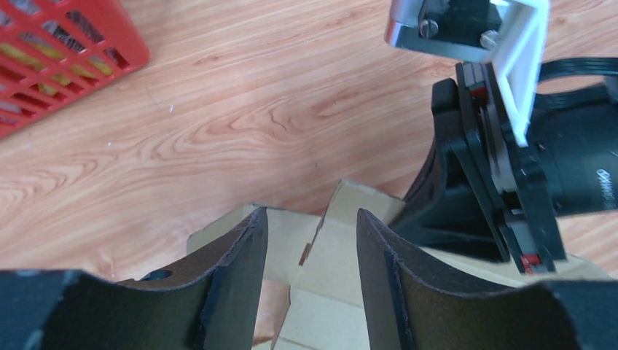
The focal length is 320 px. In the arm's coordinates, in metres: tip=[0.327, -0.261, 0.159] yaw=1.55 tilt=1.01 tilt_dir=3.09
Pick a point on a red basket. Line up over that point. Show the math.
Red basket: pixel (71, 43)
Going straight down, the gripper lands at: (305, 214)
Gap right in the picture ≈ -0.166 m
Gap up in the picture ≈ 0.117 m
Picture right, in the arm's axes = (cos(yaw), sin(yaw)) = (cos(1.55), sin(1.55)) = (0.021, 1.000)
Picture up, in the arm's axes = (-sin(yaw), cos(yaw)) = (-1.000, 0.021)
Move = gap right · picture right + gap up · picture up = -0.166 · (0.021, 1.000) + 0.117 · (-1.000, 0.021) = (-0.120, -0.164) m
Goal = tip + move = (0.327, -0.261) + (-0.120, -0.164) = (0.207, -0.425) m
Length of the move = √((-0.120)² + (-0.164)²) = 0.203 m
Lined up to begin with (within 0.02 m)? 0.203 ≥ 0.02, so no
